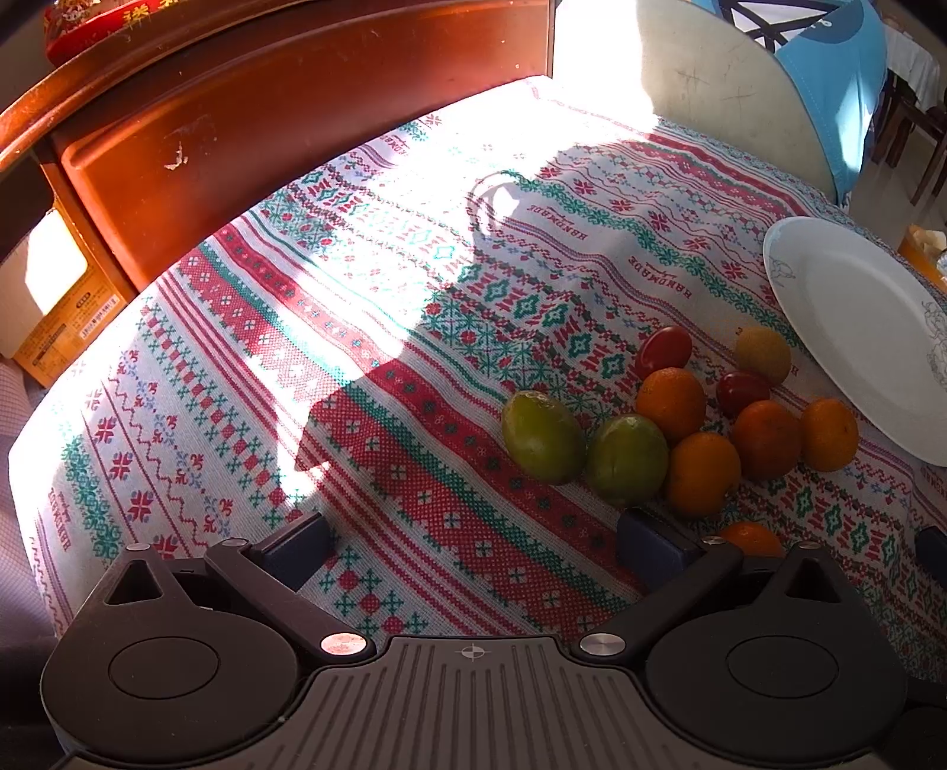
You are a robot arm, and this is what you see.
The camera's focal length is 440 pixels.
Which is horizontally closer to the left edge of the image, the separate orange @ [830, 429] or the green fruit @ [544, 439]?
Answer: The green fruit.
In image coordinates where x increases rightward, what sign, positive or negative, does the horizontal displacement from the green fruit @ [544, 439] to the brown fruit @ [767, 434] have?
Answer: Positive.
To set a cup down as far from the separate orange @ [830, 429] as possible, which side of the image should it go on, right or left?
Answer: Left.
